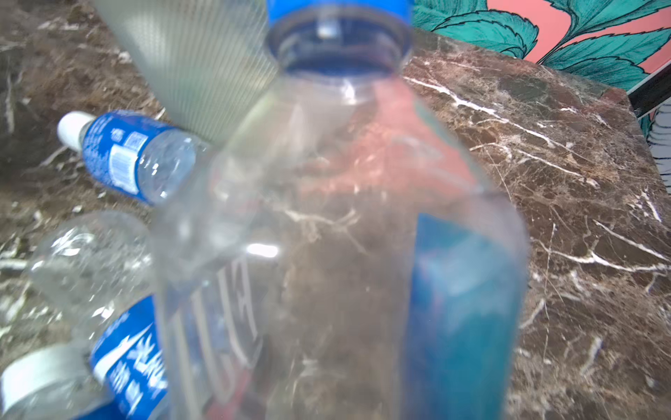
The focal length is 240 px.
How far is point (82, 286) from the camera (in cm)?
13.5
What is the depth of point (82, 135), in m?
0.186
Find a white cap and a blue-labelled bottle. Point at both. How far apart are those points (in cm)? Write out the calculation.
White cap: pixel (73, 121), depth ≈ 18.9 cm
Blue-labelled bottle: pixel (141, 155), depth ≈ 16.9 cm
Offset in the image plane ≈ 7.7 cm
Depth offset = 18.9 - 16.9 = 2.0 cm
Total distance = √(offset in the image plane² + depth offset²) = √(7.7² + 2.0²) = 8.0 cm
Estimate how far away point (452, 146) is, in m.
0.287
